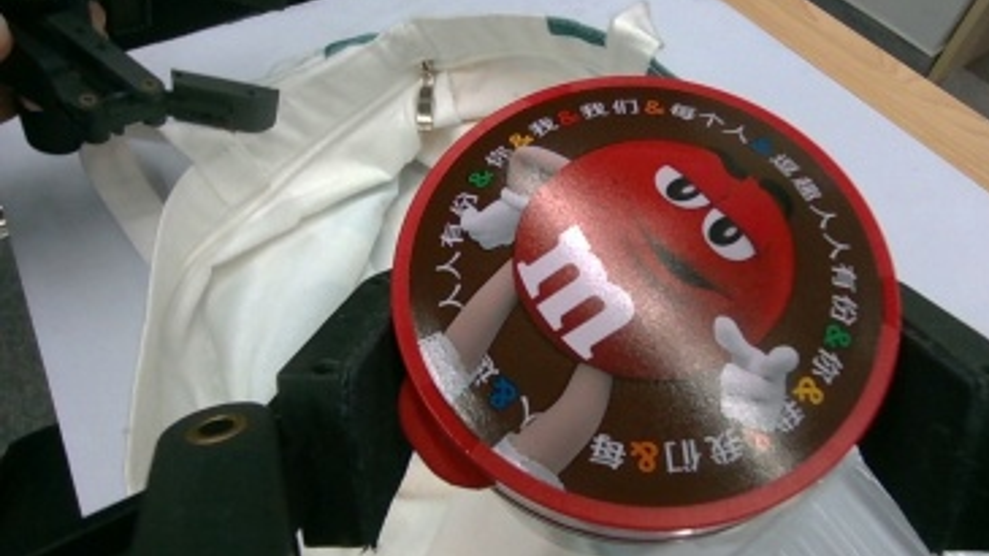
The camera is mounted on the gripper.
Tell me how far into the scene the candy tub sits, measured from the camera.
(1) 40 millimetres
(2) 79 millimetres
Answer: 2
Edge to edge, how wide is the candy tub?
(1) 67 millimetres
(2) 19 millimetres
(3) 29 millimetres
(4) 44 millimetres
Answer: 1
